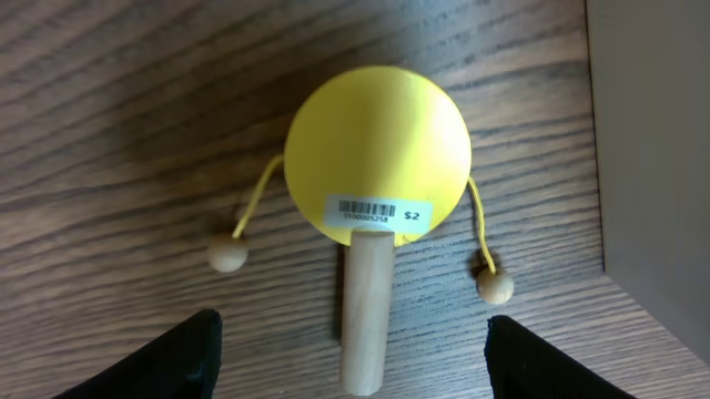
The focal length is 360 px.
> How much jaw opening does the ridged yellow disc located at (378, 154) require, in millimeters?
49mm.
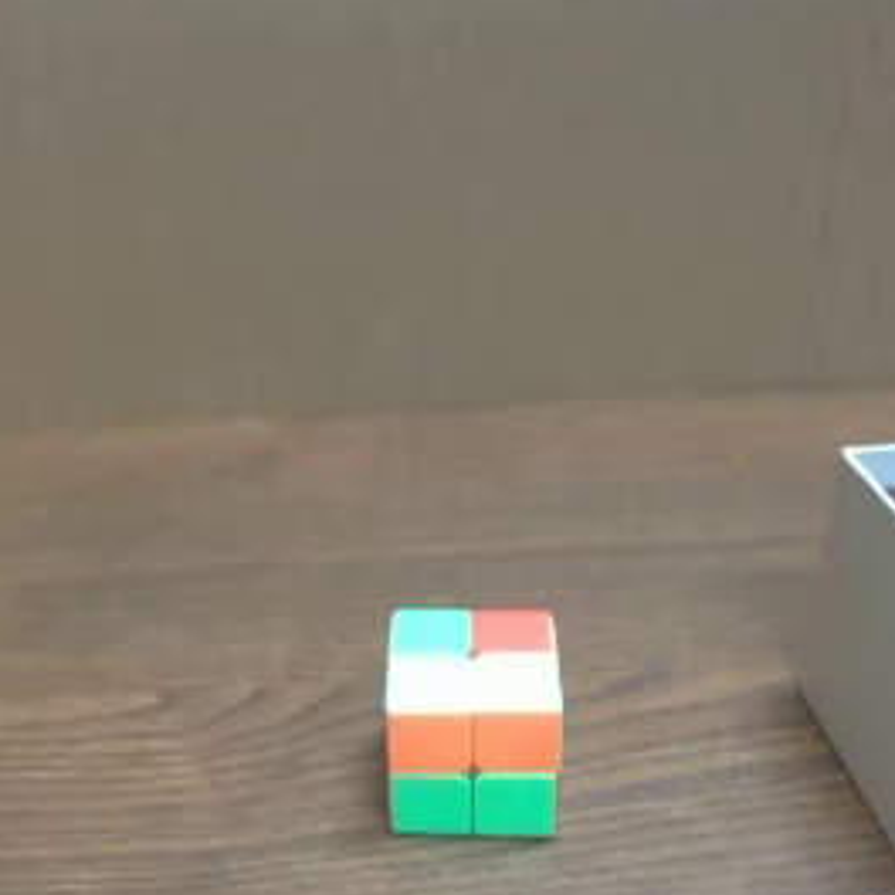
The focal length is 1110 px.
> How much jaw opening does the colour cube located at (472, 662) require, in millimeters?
48mm.
